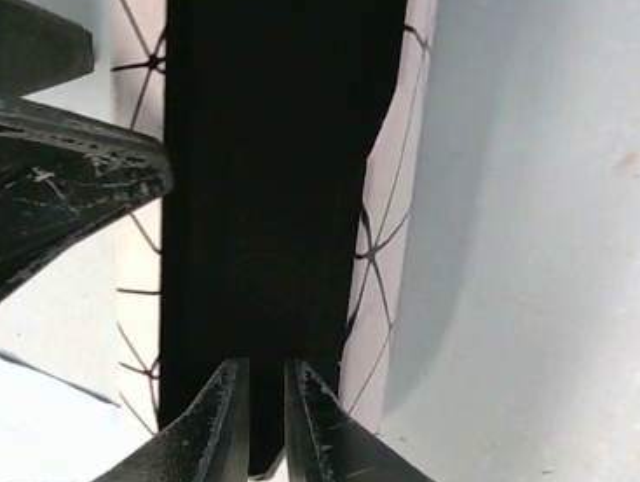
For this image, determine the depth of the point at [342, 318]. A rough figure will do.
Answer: 0.17 m
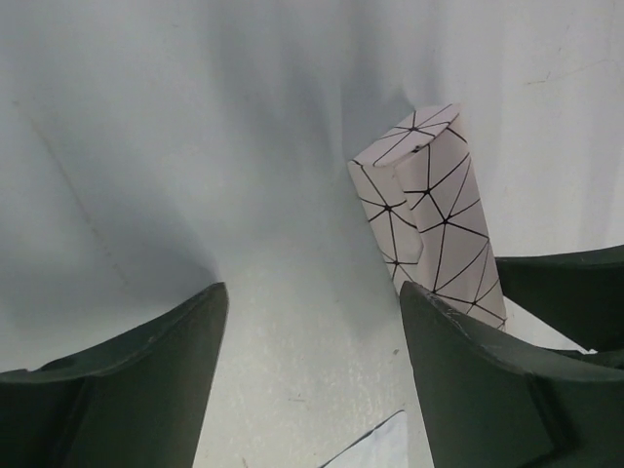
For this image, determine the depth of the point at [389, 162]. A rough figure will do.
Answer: 0.16 m
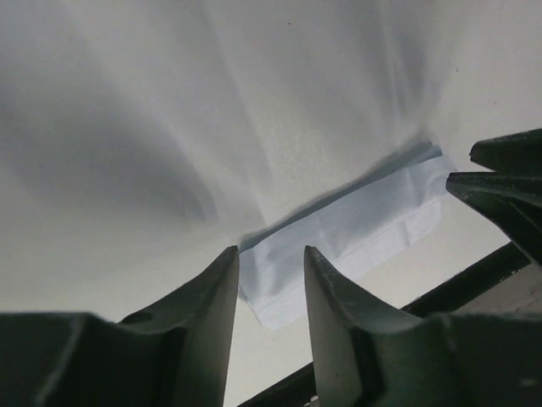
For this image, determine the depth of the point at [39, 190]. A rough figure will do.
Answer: 0.12 m
